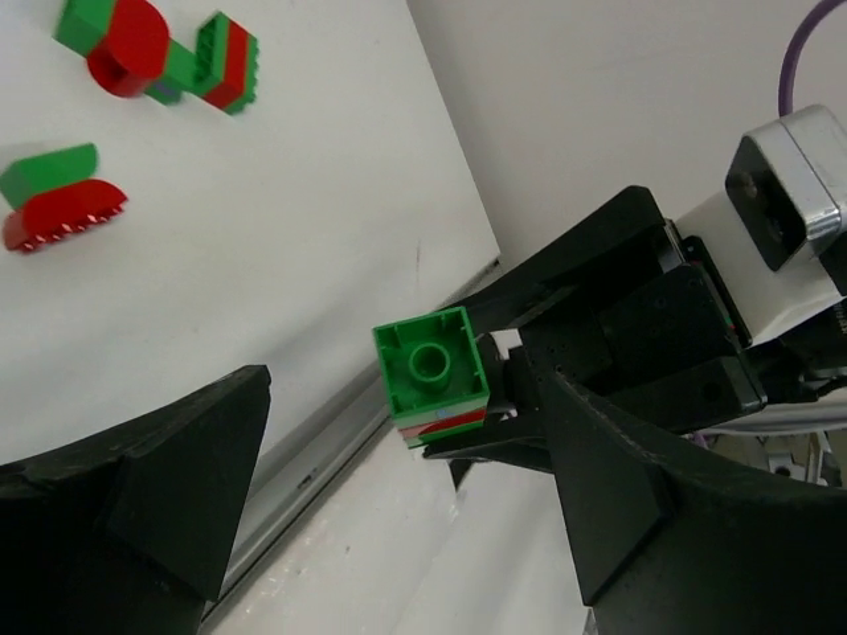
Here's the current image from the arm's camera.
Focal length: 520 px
If x increases rightward in the image, is the image x of the red-and-green block at (228, 49) minus the image x of the green brick at (433, 376) negative or positive?
Answer: negative
If I drag the red-and-green block at (228, 49) straight toward the green brick at (433, 376), which way does it move in the image, left or right?
Answer: right
If the image is covered over from the top downward, is the red-and-green block at (228, 49) hidden before the green brick at (433, 376)?
Answer: yes
If fog creeps into the image from the top edge, which of the red-and-green block at (228, 49) or the green brick at (433, 376) is swallowed first?
Answer: the red-and-green block
